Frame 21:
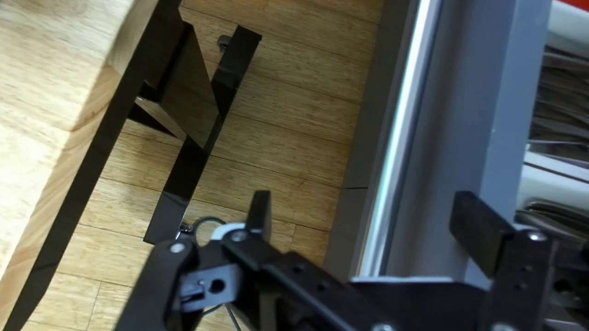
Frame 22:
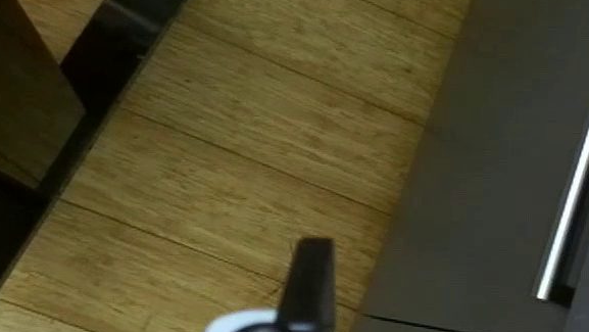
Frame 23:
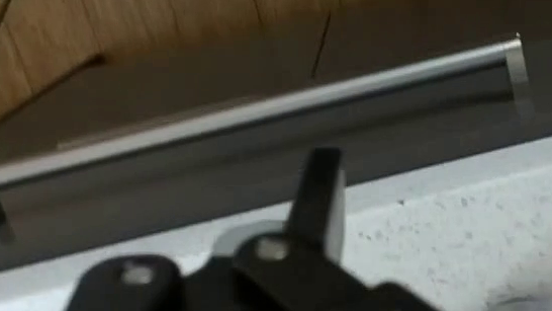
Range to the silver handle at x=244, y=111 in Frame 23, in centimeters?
43.9 centimeters
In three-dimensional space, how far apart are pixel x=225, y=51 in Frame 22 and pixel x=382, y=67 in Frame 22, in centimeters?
21.4 centimeters
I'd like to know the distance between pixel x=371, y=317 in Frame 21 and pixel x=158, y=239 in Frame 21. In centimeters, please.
87.0 centimeters
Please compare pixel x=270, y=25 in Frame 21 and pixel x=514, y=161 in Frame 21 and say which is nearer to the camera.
Pixel x=514, y=161 in Frame 21
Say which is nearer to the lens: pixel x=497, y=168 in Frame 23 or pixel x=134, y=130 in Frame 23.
Pixel x=497, y=168 in Frame 23
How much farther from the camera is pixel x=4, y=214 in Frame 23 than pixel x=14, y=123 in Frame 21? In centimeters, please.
30.6 centimeters
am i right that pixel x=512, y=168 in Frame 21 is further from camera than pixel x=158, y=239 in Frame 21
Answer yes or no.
No
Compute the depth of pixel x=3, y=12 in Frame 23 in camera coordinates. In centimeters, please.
127.6 centimeters
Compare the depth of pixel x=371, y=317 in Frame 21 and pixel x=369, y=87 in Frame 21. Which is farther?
Pixel x=369, y=87 in Frame 21
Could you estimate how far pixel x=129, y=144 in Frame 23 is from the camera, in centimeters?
48.0 centimeters
